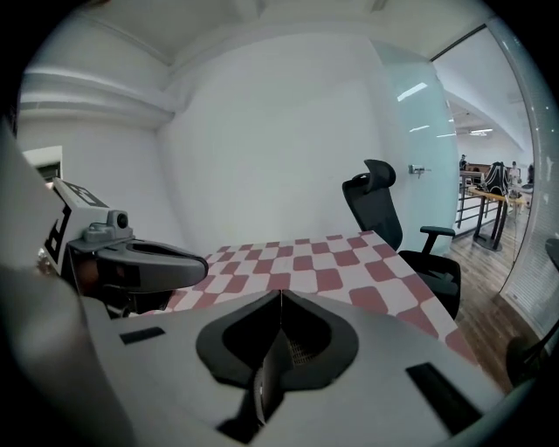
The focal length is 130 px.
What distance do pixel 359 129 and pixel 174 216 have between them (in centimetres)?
201.3

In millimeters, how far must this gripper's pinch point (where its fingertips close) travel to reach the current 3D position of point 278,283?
273

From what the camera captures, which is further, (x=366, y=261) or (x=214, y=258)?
(x=214, y=258)

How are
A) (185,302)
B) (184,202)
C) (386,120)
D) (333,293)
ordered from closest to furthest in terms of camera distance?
(333,293) → (185,302) → (386,120) → (184,202)

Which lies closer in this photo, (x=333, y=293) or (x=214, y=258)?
(x=333, y=293)

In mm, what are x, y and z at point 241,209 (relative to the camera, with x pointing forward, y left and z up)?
(1165, 366, 136)

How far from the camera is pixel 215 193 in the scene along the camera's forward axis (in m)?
1.136

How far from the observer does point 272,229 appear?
119.5 cm

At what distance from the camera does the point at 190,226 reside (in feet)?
4.224

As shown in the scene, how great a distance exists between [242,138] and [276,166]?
376 mm

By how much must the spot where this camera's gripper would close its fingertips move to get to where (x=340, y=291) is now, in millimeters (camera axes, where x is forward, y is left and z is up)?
(175, -146, -105)

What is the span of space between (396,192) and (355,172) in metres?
0.415

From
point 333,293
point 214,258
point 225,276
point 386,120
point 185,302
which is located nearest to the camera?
point 333,293

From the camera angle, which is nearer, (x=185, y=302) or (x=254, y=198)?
(x=185, y=302)

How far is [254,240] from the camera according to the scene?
1252 mm

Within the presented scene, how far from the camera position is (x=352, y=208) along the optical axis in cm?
59.3

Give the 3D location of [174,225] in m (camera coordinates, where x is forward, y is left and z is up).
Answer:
(1.255, 1.217, -0.008)

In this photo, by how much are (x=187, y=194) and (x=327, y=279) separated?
57.05 inches

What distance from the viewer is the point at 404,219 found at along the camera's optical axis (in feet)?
3.175

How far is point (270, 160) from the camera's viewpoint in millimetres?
1001

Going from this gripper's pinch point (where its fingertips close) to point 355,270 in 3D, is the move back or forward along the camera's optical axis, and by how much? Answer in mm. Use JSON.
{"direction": "forward", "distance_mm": 228}

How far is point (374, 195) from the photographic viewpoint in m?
0.644

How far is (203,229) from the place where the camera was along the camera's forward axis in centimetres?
127.7

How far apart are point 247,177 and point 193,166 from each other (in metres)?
0.577

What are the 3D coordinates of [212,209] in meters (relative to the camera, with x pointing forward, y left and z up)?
(1.194, 0.672, 0.146)

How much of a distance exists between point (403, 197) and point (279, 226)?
1169 mm

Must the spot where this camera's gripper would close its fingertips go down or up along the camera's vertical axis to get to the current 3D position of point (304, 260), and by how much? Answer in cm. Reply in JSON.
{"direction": "down", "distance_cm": 6.8}
